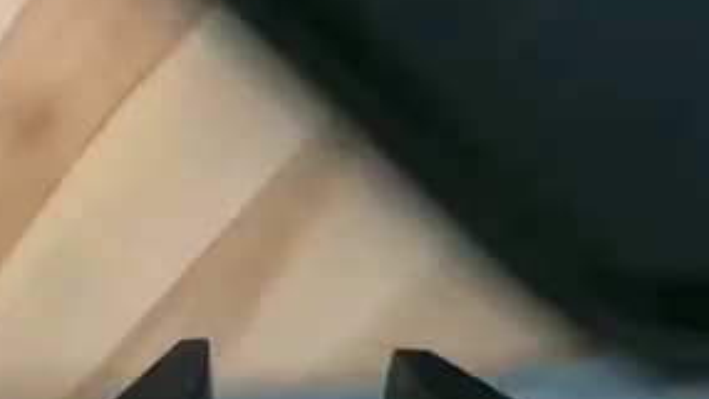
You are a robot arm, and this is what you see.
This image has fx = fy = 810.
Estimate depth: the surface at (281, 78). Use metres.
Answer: 0.230 m or so.
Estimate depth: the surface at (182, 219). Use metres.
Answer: Looks like 0.240 m.
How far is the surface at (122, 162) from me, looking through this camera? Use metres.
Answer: Roughly 0.238 m.
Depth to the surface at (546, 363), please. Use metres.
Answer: Its depth is about 0.240 m.
